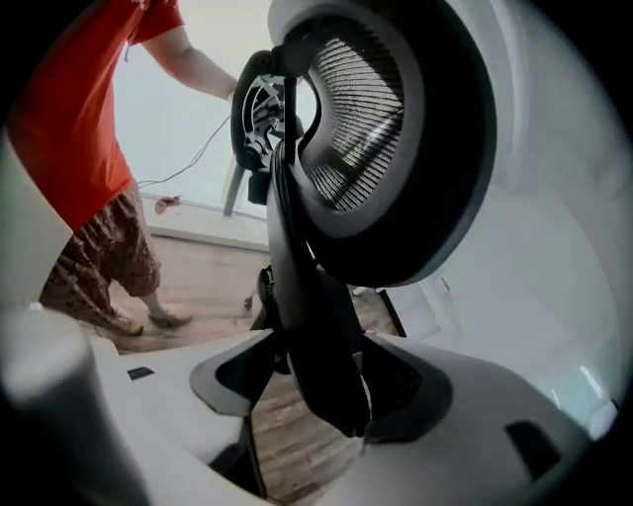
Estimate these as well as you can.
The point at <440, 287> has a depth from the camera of 1122 millimetres.
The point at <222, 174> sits 991 millimetres from the camera.
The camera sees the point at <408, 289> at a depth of 1678 millimetres.
